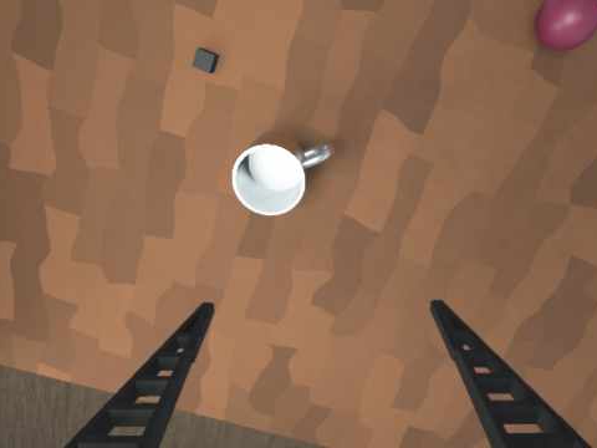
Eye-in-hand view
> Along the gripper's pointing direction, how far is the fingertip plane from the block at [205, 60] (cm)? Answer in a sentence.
Ignoring sideways offset, the block at [205, 60] is ahead of the fingertips along the approach axis by 31 cm.
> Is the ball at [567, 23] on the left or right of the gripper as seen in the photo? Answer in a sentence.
Relative to the gripper, the ball at [567, 23] is on the right.
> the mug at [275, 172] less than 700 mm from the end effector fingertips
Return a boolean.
true
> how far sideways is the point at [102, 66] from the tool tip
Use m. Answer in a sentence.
The arm's lateral step to align the jaws with the point at [102, 66] is 0.25 m left.
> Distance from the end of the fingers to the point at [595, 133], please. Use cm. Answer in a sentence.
Distance from the claw tips to the point at [595, 133] is estimated at 44 cm.
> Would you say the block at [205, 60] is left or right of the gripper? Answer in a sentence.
For alignment with the block at [205, 60], the direction of travel is left.
